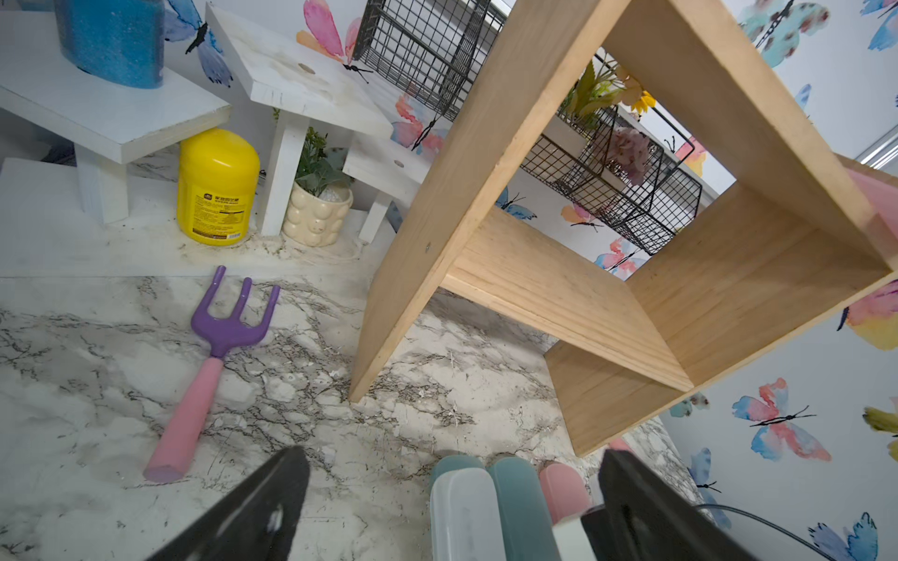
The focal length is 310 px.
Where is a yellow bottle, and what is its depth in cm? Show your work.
Position in the image: (220, 160)
Endpoints: (213, 245), (222, 129)
Apparent span = sqrt((222 - 213)^2 + (245 - 129)^2) = 116 px
Actual span ≈ 12.7 cm
Depth = focal length * actual span / apparent span = 310 * 12.7 / 116 = 33.9 cm
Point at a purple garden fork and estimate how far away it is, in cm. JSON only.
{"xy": [226, 334], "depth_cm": 34.0}
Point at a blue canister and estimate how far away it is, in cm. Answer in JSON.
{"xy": [110, 32], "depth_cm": 25.5}
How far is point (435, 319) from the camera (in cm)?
54.7
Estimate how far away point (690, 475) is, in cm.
70.7
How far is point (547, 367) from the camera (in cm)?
62.5
